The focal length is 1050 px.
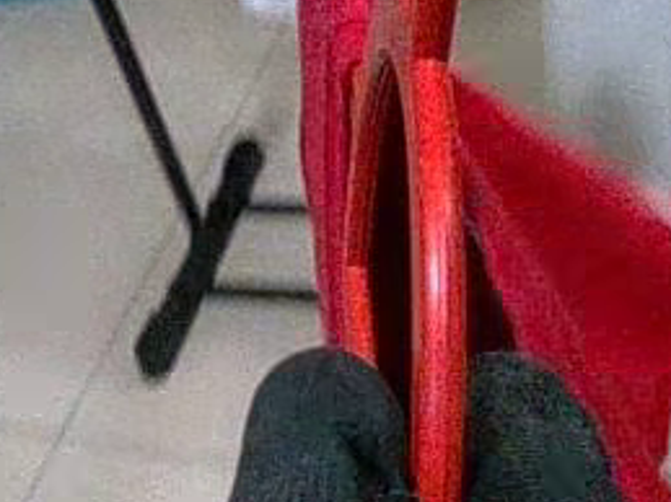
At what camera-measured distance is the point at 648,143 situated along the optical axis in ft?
3.334

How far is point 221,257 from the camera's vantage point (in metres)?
1.207

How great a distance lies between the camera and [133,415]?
108.2 cm

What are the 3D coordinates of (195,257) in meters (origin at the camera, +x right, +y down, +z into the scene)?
(-0.157, 0.009, 1.175)

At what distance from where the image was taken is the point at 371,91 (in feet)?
0.347

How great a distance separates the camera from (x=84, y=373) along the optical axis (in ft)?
3.734

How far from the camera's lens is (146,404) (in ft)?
3.572

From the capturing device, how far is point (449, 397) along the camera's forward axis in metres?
0.075

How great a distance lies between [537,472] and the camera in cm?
7.0

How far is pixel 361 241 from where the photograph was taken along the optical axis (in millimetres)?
111

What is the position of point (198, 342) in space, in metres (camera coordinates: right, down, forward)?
(-0.149, 0.101, 1.135)
